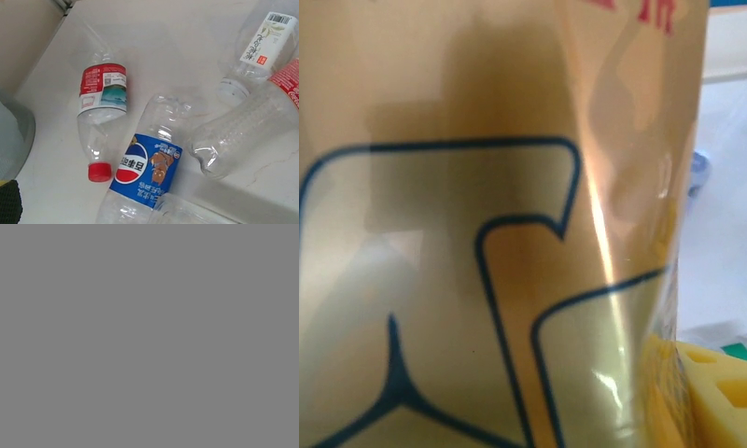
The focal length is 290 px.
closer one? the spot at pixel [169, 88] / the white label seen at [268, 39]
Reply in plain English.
That's the white label seen at [268, 39].

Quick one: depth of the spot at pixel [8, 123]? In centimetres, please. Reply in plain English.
Around 51.6 centimeters.

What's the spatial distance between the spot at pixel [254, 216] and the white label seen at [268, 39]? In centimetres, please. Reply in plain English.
I get 20.6 centimeters.

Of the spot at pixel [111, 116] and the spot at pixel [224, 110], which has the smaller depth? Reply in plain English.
The spot at pixel [224, 110] is in front.

